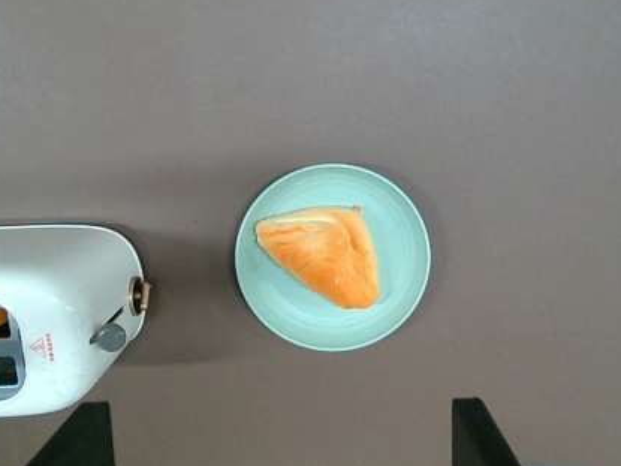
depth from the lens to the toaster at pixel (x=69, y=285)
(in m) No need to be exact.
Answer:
0.47
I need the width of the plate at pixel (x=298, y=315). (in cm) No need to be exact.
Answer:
20
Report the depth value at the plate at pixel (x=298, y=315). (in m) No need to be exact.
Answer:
0.62
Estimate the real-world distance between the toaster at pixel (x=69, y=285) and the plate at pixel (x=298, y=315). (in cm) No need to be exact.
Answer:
24
